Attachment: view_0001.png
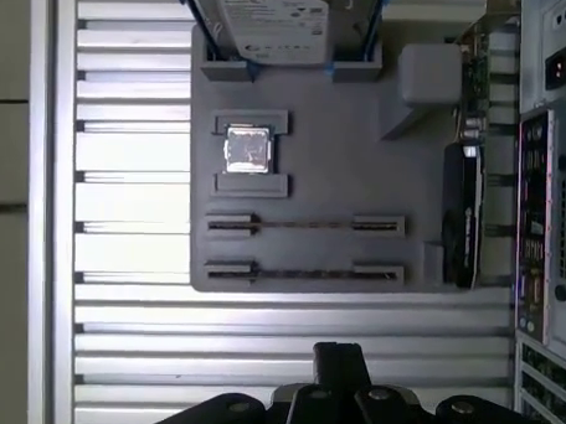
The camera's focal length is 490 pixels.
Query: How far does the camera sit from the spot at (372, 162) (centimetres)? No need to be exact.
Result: 37 cm
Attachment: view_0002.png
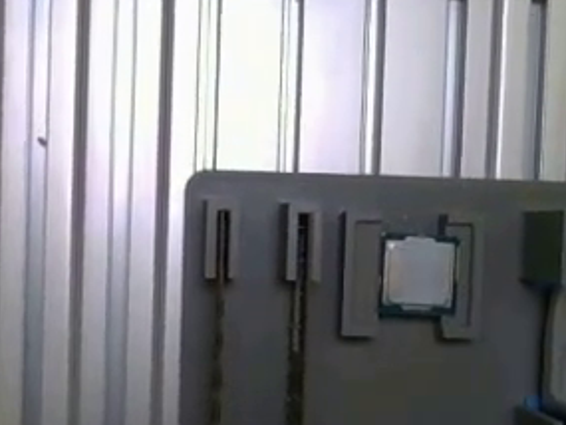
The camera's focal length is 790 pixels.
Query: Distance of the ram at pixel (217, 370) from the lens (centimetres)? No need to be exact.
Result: 36 cm
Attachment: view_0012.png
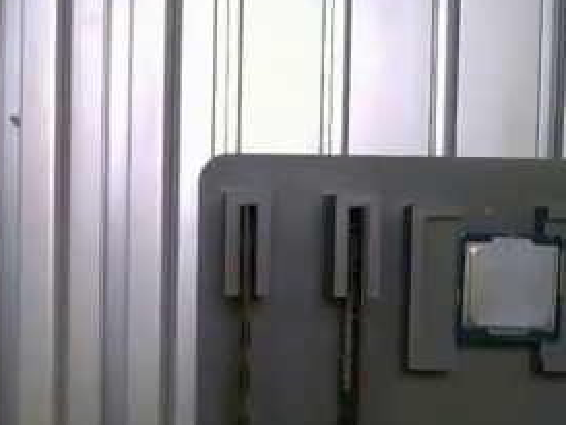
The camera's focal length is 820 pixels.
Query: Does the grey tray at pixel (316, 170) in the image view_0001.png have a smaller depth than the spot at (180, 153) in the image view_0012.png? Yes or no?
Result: no
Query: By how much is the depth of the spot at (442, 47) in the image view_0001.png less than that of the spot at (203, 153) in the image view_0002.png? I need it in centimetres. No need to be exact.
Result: 14 cm
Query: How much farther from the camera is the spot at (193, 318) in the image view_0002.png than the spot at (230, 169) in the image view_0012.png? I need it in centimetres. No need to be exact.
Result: 7 cm
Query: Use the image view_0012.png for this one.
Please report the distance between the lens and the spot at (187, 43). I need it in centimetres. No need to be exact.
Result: 30 cm
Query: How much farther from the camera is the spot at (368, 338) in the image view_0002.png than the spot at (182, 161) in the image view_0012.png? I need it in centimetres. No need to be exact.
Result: 8 cm
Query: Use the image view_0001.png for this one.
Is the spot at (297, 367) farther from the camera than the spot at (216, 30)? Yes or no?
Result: yes
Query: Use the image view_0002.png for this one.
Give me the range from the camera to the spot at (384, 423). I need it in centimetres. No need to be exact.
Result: 37 cm
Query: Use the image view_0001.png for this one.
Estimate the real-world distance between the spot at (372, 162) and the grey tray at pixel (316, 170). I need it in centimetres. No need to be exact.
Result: 4 cm
